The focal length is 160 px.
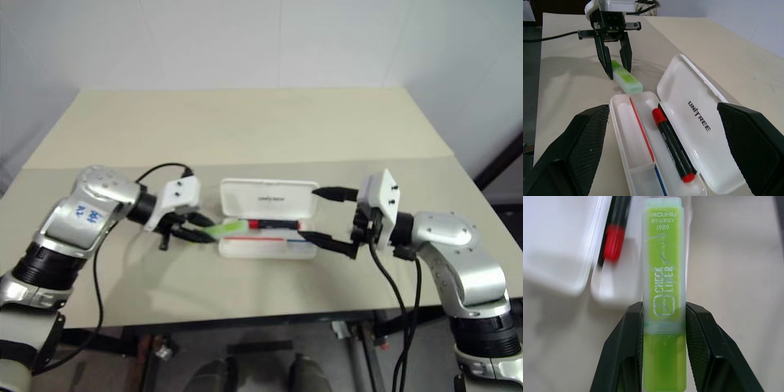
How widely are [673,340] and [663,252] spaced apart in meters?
0.047

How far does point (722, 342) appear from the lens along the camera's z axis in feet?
0.201

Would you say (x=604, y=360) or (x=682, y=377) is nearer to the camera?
(x=604, y=360)

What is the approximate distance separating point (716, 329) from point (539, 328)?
0.586ft

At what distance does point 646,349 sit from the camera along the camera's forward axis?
8.8 cm

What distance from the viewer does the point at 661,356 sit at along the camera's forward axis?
8.7 centimetres

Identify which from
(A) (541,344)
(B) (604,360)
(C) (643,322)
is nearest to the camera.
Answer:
(B) (604,360)

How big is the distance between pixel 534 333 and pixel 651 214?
168mm

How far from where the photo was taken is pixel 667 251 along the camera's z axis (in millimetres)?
87

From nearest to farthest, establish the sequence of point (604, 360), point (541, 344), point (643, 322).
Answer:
point (604, 360) < point (643, 322) < point (541, 344)

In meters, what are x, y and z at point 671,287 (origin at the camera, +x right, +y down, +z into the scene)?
(0.010, -0.004, 0.086)

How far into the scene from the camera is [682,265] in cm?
8.8

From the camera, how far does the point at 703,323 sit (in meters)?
0.068

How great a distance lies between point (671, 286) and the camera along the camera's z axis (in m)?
0.086

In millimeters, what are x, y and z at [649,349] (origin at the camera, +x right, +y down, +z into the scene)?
(-2, 30, 88)

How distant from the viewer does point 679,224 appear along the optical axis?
8.9cm

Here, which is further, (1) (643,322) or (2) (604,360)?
(1) (643,322)

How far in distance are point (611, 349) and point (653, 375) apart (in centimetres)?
4.0

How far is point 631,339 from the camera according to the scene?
0.202ft

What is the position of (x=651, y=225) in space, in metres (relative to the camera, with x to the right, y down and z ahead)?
(-0.001, -0.039, 0.089)
